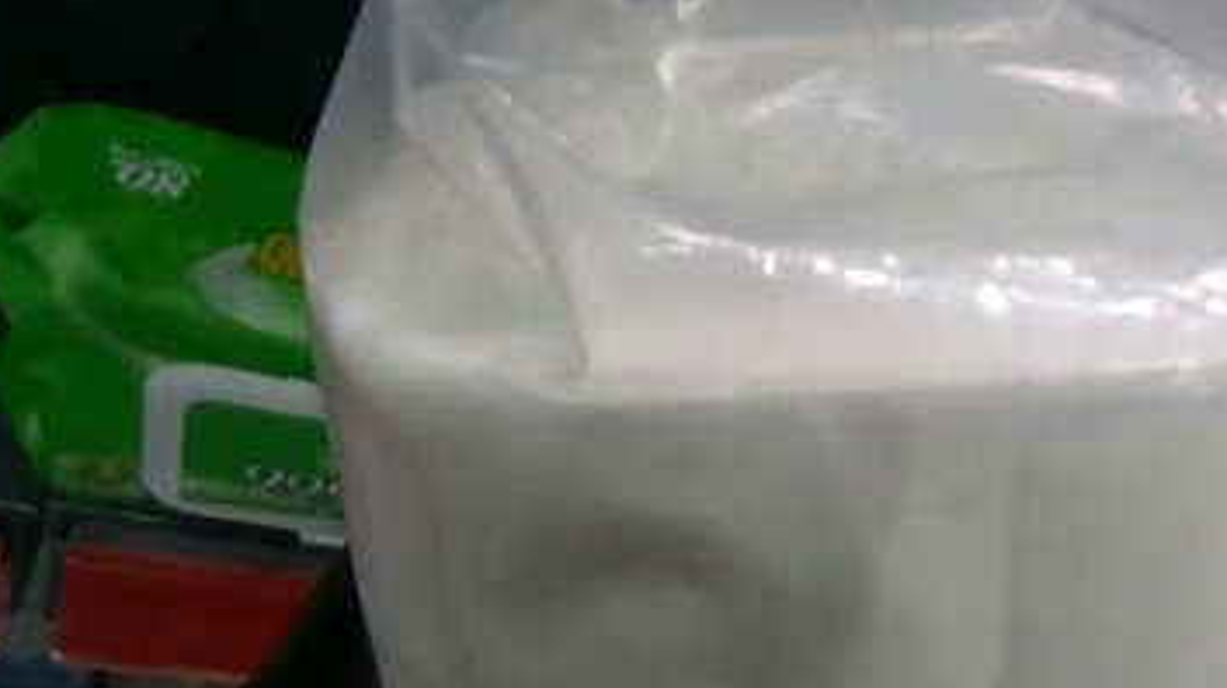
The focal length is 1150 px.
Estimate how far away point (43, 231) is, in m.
0.254
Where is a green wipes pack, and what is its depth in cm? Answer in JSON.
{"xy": [119, 213], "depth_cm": 26.9}
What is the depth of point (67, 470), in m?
0.312
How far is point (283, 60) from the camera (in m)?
0.497
